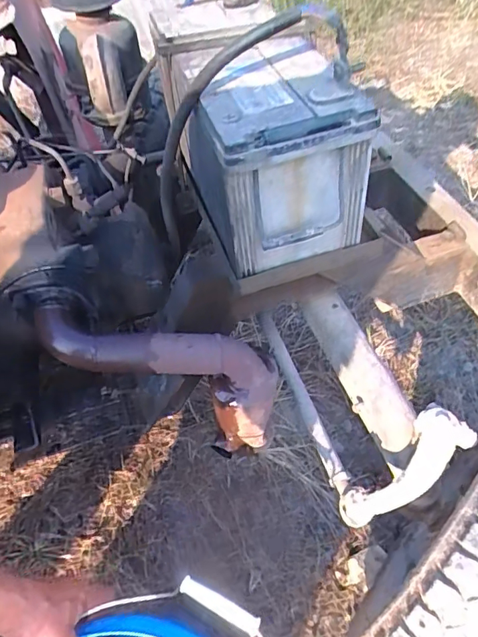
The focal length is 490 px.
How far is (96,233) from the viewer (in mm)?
637

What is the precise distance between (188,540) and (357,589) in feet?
1.01

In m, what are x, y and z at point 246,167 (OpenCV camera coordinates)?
(0.008, -0.155, 0.504)

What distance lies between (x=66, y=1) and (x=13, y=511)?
95.0 centimetres

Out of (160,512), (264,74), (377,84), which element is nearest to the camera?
(264,74)

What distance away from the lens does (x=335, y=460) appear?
67.0cm

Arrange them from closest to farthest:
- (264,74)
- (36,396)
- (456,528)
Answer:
(456,528) < (264,74) < (36,396)

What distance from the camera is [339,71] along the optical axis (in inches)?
19.91

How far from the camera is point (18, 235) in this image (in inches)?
22.66

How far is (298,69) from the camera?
0.58 m

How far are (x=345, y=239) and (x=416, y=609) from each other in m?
0.42

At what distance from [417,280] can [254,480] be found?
0.50 metres

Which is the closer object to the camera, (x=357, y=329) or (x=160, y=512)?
(x=357, y=329)

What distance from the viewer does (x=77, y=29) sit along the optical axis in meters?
0.89

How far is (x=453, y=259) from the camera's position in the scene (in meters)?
0.81

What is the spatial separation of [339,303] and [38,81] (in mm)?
614

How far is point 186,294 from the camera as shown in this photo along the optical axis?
0.75m

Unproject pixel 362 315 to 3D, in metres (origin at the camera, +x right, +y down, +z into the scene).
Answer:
(0.310, -0.008, 1.230)

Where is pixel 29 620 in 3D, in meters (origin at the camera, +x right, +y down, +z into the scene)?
(-0.184, 0.266, 0.432)

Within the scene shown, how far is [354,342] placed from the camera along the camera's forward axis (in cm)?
76.7

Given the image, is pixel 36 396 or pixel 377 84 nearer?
pixel 36 396

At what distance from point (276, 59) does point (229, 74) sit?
0.08 meters
